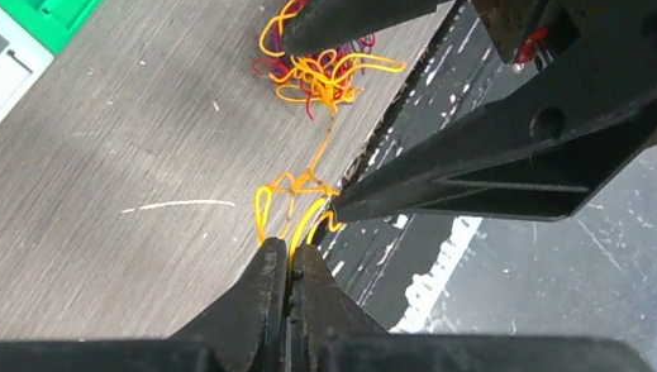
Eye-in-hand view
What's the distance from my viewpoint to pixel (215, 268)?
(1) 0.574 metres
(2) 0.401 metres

2

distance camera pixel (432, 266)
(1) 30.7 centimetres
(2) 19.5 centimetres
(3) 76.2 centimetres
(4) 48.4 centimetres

4

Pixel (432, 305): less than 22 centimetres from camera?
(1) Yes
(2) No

2

